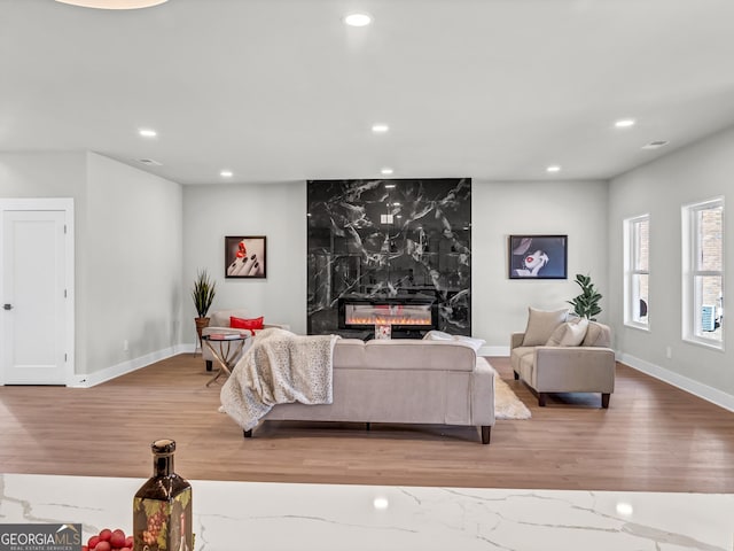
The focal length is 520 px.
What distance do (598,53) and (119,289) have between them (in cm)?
592

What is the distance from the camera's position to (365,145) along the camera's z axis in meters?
5.82

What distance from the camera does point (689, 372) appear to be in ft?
18.6

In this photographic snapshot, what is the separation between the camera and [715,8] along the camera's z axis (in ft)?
9.12

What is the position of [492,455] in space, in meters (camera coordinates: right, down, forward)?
(0.88, 1.26, 3.64)

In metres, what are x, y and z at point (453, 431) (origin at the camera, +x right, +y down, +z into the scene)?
(0.70, 1.26, 4.19)

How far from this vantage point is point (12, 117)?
4699 millimetres

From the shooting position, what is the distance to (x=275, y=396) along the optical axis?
3873 mm

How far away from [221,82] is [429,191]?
4.54m

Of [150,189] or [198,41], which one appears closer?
[198,41]

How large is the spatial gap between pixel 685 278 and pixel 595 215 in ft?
7.74

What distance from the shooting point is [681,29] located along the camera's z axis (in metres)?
3.01

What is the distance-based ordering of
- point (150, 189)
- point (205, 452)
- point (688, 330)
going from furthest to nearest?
point (150, 189) → point (688, 330) → point (205, 452)

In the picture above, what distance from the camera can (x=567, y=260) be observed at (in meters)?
7.98

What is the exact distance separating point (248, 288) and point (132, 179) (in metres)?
2.41

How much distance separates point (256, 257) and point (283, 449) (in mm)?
4985

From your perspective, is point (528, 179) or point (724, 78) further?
point (528, 179)

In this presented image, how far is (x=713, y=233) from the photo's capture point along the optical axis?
5.46m

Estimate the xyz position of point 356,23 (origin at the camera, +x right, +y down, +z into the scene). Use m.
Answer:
(-0.06, -1.43, 2.94)

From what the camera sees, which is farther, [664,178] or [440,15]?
[664,178]

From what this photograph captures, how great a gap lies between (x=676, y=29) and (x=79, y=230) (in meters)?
5.94

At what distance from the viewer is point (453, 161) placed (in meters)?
6.68

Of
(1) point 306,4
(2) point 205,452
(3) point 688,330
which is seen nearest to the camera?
(1) point 306,4
